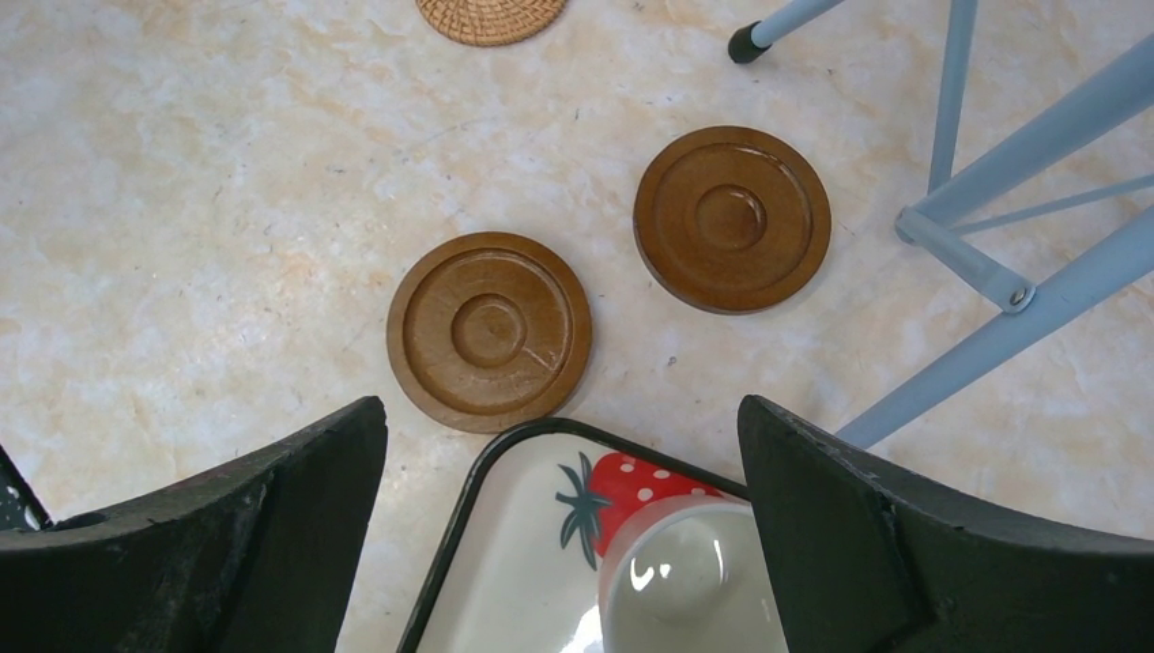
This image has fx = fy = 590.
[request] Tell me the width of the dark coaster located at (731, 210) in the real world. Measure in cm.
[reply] 10.8 cm
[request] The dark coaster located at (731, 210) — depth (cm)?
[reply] 33.2 cm
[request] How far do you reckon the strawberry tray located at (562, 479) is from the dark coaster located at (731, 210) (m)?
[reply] 0.175 m
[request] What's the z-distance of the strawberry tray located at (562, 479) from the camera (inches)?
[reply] 12.0 in
